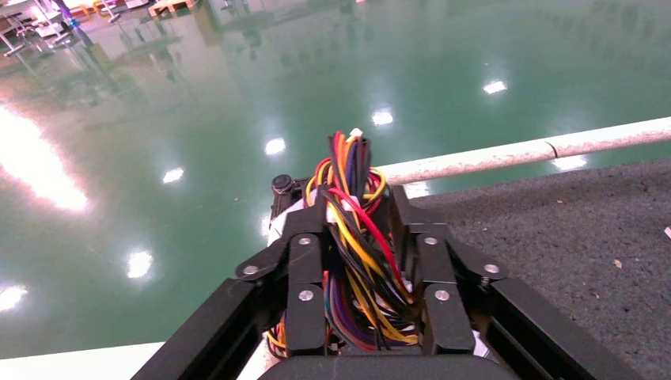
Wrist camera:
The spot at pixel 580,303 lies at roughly 32.3 cm from the camera.
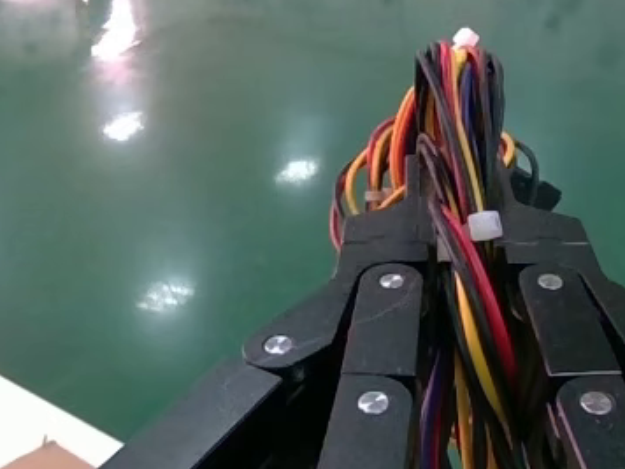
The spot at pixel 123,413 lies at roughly 179.1 cm from the camera.
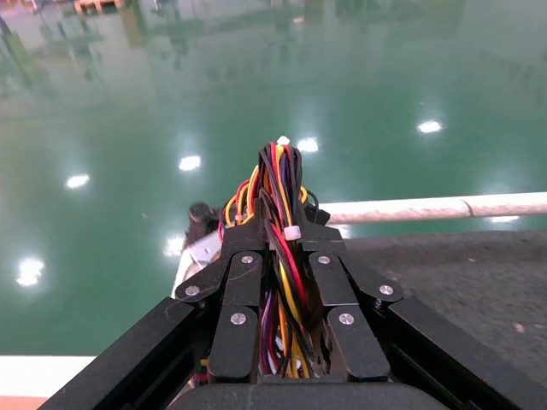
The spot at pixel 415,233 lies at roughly 50.1 cm from the camera.
